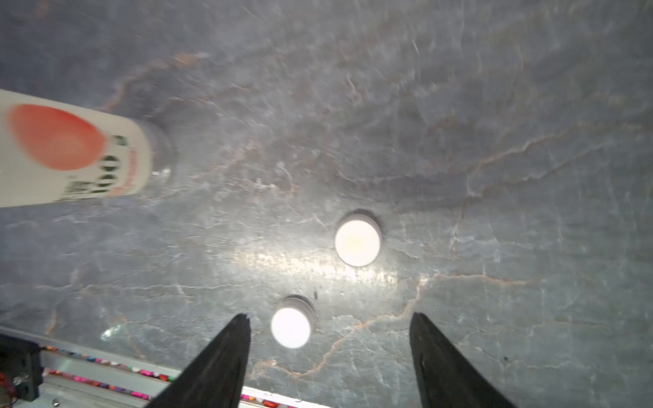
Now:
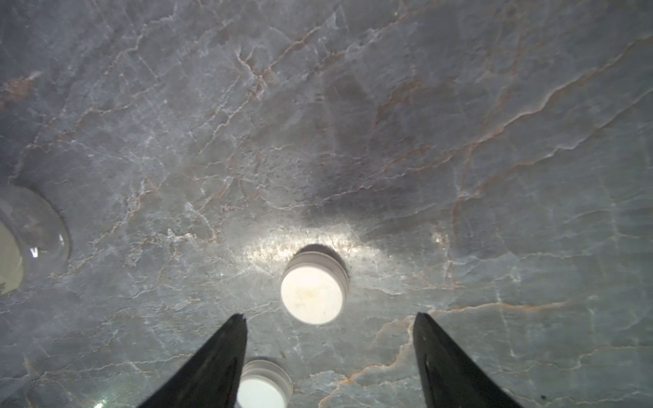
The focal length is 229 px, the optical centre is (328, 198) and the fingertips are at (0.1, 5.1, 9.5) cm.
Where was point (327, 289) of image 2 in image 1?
[370, 240]
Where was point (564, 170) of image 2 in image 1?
[533, 190]
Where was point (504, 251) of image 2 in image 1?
[491, 237]
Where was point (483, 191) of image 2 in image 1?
[483, 193]
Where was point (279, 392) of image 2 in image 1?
[308, 324]
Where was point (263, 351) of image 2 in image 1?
[300, 290]
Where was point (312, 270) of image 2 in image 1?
[364, 223]
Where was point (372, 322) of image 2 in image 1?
[392, 277]
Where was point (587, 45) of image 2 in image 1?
[550, 121]
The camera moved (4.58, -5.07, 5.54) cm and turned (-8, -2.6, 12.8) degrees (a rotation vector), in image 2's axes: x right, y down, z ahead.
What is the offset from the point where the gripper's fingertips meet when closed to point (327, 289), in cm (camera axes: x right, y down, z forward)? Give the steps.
Match in image 1: (370, 240)
Lens distortion: small
Corrected for the turn = (370, 240) rotated by (8, 2.6, -12.8) degrees = (385, 197)
Parallax in y = 197 - 289 = -92 px
Pixels from centre = 197 - 198 = -1 px
Depth = (focal length · move down - pixels from centre · move ahead) / parallax = (229 · (-5.07) - (-1) · 5.54) / (-92) = (-1161.03 - (-5.54)) / (-92) = -1155.49 / (-92) = 12.6 cm
Right of the camera ≈ 0.0 cm
Down from the camera ≈ 4.6 cm
Offset = (right, down, depth) - fingertips = (0.0, 4.6, 12.6) - (0.1, 5.1, 9.5) = (-0.1, -0.5, 3.1) cm
Between the fingers? no
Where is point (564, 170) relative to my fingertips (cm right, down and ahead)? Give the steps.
Match in image 1: (533, 190)
Lens distortion: small
Corrected for the turn = (533, 190) rotated by (8, 2.6, -12.8) degrees = (548, 107)
Parallax in y = 107 - 170 = -63 px
Pixels from centre = 107 - 198 = -91 px
Depth = (focal length · move down - pixels from centre · move ahead) / parallax = (229 · (-5.07) - (-91) · 5.54) / (-63) = (-1161.03 - (-504.14)) / (-63) = -656.89 / (-63) = 10.4 cm
Right of the camera = (x - centre x) · depth / focal length = (564 - 328) · 10.4 / 229 = 10.7 cm
Down from the camera = (y - centre y) · depth / focal length = (170 - 198) · 10.4 / 229 = -1.3 cm
Offset = (right, down, depth) - fingertips = (10.7, -1.3, 10.4) - (0.1, 5.1, 9.5) = (10.6, -6.4, 0.9) cm
Between the fingers? no
